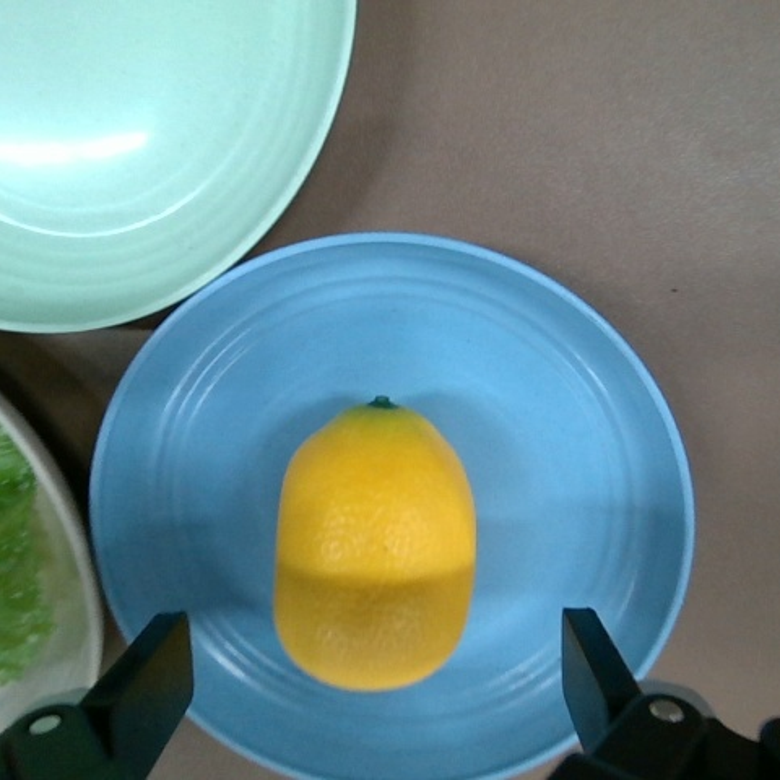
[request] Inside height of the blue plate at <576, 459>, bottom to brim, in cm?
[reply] 2 centimeters
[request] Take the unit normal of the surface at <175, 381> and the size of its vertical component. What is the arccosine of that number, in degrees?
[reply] 27 degrees
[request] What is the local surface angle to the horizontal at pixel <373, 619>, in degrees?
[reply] 9 degrees
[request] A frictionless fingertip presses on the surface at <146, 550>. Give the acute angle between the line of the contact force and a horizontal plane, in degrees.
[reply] 59 degrees
